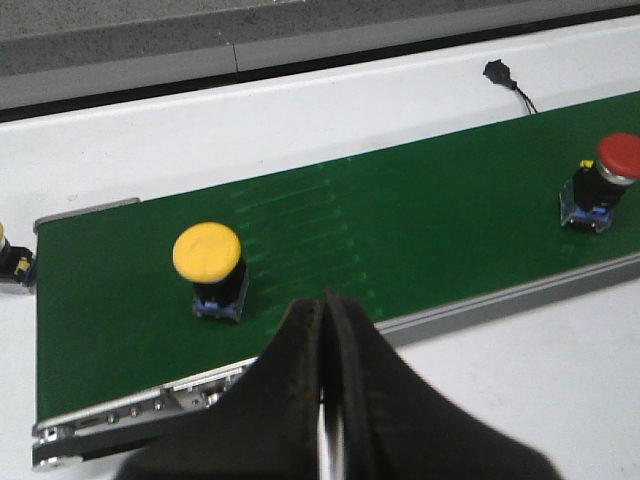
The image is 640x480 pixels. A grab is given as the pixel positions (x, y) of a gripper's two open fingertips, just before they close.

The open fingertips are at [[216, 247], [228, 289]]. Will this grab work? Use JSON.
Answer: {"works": false, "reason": "too_narrow"}

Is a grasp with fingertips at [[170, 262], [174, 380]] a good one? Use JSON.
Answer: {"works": false, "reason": "slips"}

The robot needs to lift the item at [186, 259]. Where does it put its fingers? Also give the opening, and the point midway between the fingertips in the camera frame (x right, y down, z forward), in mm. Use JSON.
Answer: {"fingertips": [[168, 266], [259, 278]], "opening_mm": 59, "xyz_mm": [-68, 35, 314]}

